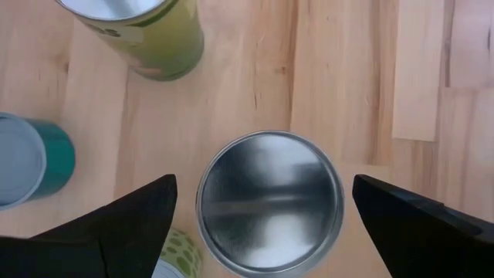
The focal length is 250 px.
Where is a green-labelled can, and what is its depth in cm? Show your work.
Position in the image: (36, 147)
Edges: (37, 120), (37, 198)
Size in the image = 198 − 120 = 78 px
True size ≈ 5.5 cm
Distance from the camera = focal length × true size / size in the image = 250 × 5.5 / 78 = 17.6 cm
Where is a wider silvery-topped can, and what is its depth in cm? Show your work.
Position in the image: (270, 199)
Edges: (196, 204), (343, 204)
Size in the image = 343 − 196 = 147 px
True size ≈ 6.8 cm
Distance from the camera = focal length × true size / size in the image = 250 × 6.8 / 147 = 11.6 cm
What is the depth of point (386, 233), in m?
0.087
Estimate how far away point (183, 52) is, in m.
0.168
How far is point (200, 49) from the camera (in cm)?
19.7
